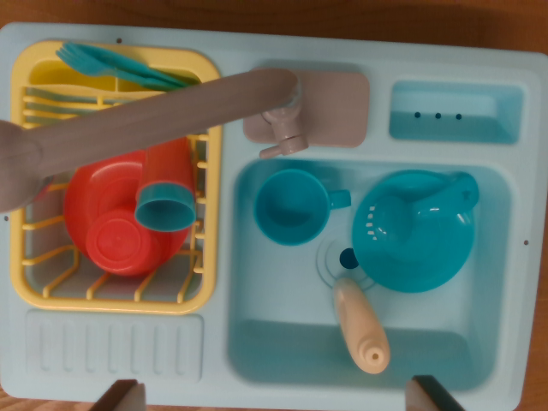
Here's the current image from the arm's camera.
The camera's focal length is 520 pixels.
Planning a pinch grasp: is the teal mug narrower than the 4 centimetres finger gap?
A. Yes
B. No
B.

